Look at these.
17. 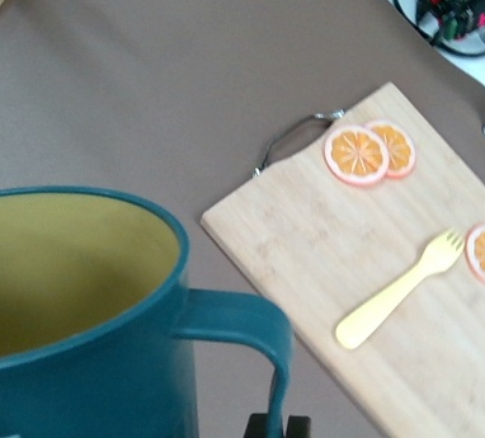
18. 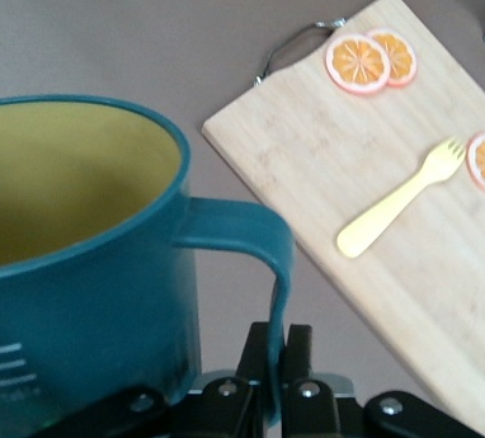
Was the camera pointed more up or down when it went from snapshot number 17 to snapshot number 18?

Down.

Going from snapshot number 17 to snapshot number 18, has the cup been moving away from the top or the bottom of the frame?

The bottom.

